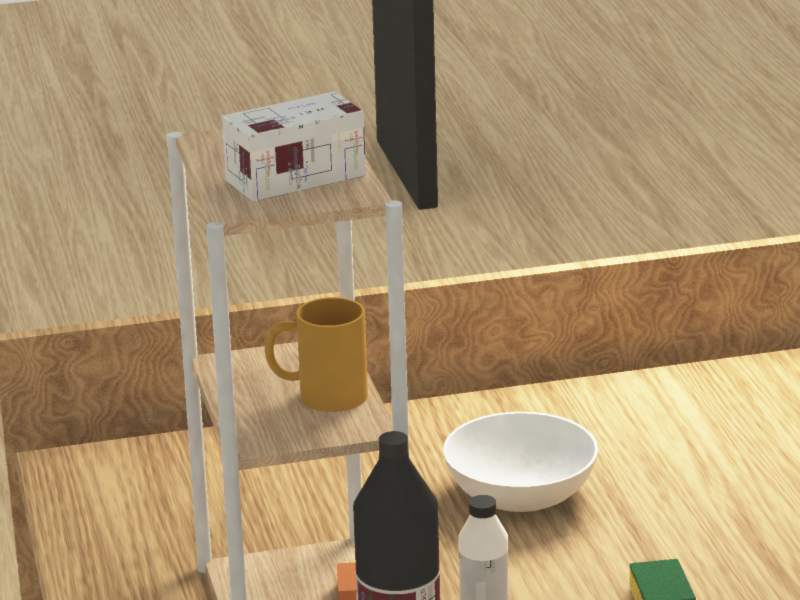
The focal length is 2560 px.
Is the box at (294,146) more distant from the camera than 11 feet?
no

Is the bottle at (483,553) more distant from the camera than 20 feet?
no

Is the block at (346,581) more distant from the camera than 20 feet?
no

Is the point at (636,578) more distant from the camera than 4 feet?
yes

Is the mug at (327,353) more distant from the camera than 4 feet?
yes

